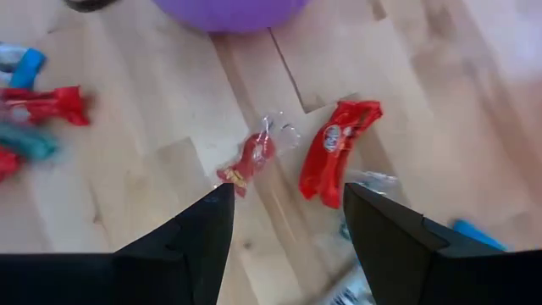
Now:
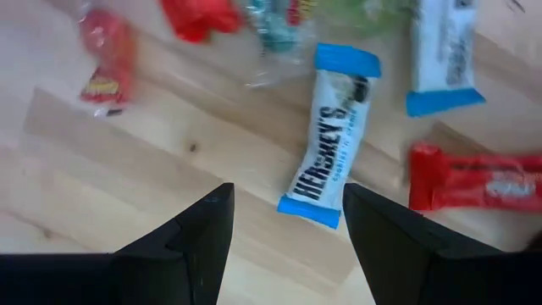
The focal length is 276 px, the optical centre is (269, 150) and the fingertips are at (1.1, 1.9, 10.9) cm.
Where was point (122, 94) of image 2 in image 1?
[243, 191]
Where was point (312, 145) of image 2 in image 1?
out of view
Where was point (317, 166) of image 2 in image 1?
out of view
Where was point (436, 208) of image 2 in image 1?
out of view
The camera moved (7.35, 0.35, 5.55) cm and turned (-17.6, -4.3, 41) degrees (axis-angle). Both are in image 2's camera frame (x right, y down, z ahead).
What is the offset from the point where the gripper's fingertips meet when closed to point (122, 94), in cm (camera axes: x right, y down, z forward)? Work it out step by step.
In image 1: (243, 191)
Lens distortion: small
Without the rotation = (243, 191) rotated by (17.6, 4.3, -41) degrees = (266, 112)
Shift in x = 266 - 122 = 144 px
Pixels from centre = 266 - 269 = -3 px
Depth = (focal length · move right - pixels from centre · move ahead) / shift = (276 · 7.35 - (-3) · 5.55) / 144 = (2028.6 - (-16.65)) / 144 = 2045.25 / 144 = 14.2 cm
Right of the camera = (x - centre x) · depth / focal length = (122 - 269) · 14.2 / 276 = -7.6 cm
Down from the camera = (y - centre y) · depth / focal length = (94 - 150) · 14.2 / 276 = -2.9 cm
Offset = (right, down, depth) - fingertips = (-7.6, -2.9, 14.2) - (1.1, 1.9, 10.9) = (-8.7, -4.8, 3.3) cm
Would closing now pinch that exact spot? no
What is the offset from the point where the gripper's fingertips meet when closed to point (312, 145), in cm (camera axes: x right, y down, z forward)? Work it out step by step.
In image 1: out of view, so can't triangulate
Depth by eye ≈ 14.4 cm
Right of the camera = (x - centre x) · depth / focal length = (312 - 269) · 14.4 / 276 = 2.2 cm
Down from the camera = (y - centre y) · depth / focal length = (145 - 150) · 14.4 / 276 = -0.3 cm
Offset = (right, down, depth) - fingertips = (2.2, -0.3, 14.4) - (1.1, 1.9, 10.9) = (1.1, -2.2, 3.5) cm
Would closing now pinch that exact spot? no
